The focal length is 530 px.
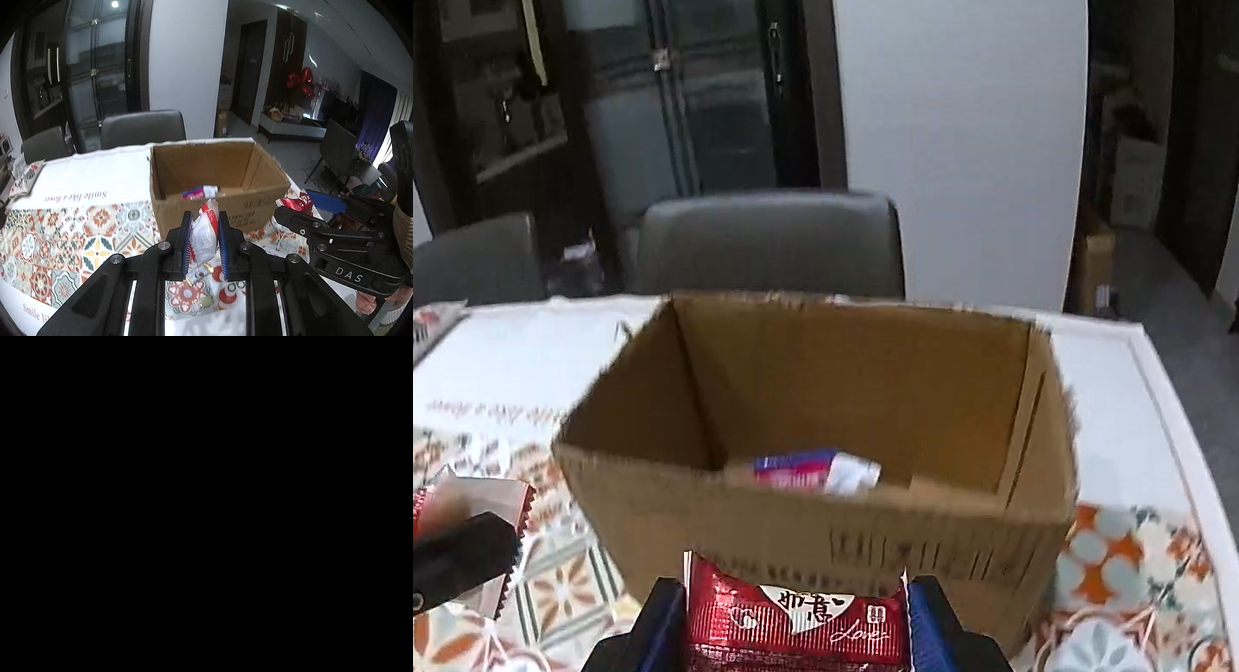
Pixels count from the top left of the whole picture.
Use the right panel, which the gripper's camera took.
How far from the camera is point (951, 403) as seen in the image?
0.325 m

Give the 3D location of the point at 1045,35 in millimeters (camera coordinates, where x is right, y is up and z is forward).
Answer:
(508, 726, 1027)

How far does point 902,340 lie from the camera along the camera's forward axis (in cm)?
31.1

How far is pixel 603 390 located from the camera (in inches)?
10.31

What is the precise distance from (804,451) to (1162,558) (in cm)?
27.9

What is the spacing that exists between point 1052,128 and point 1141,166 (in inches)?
89.61

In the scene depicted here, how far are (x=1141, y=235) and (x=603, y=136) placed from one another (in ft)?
9.848

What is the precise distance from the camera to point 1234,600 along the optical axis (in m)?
0.259

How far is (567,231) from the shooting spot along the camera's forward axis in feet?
7.935

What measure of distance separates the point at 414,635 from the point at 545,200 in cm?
237.9

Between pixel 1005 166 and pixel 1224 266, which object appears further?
pixel 1224 266

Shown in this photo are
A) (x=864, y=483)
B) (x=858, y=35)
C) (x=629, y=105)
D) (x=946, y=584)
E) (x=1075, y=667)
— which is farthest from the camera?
(x=629, y=105)

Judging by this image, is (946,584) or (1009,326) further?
(1009,326)

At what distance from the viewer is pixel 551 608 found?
29.7 centimetres

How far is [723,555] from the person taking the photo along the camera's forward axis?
227 millimetres

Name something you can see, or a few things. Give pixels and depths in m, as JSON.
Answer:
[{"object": "red snack wrapper", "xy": [797, 624], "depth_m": 0.096}, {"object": "box", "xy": [840, 543], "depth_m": 0.198}]

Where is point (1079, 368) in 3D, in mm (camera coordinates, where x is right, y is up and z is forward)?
(259, -23, 503)

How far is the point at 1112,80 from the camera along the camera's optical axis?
2939 mm
